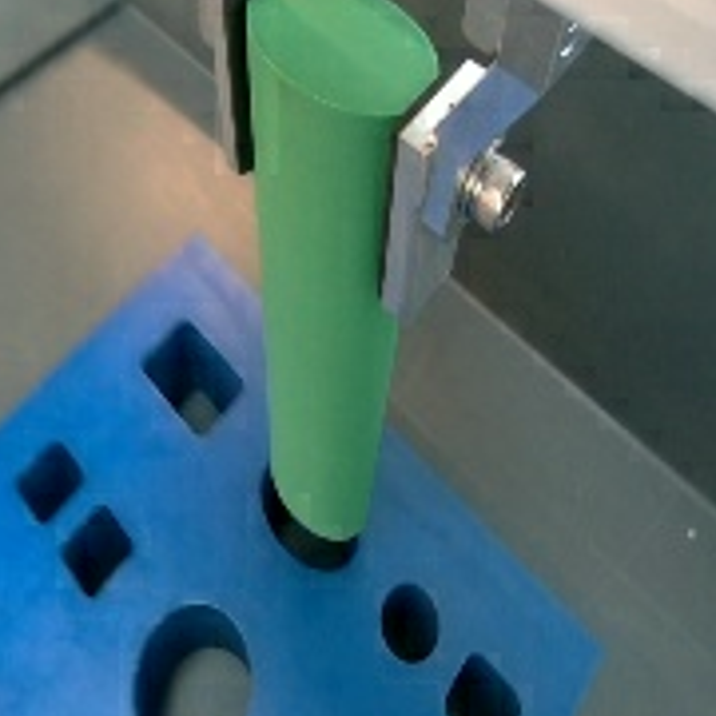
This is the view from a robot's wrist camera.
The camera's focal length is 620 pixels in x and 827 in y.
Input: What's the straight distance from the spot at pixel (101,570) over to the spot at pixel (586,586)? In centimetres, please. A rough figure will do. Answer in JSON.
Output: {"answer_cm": 22}
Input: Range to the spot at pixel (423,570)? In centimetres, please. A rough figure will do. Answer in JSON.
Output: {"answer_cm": 25}
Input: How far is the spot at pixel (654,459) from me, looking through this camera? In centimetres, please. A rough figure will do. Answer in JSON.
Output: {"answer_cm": 33}
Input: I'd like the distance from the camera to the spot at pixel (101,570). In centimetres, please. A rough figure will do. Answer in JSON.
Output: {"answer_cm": 27}
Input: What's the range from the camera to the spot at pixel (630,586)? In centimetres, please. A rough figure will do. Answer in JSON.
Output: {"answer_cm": 31}
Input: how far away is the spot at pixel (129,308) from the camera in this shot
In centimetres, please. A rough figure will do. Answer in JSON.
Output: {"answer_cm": 29}
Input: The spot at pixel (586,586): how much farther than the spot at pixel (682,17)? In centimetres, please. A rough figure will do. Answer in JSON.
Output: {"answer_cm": 23}
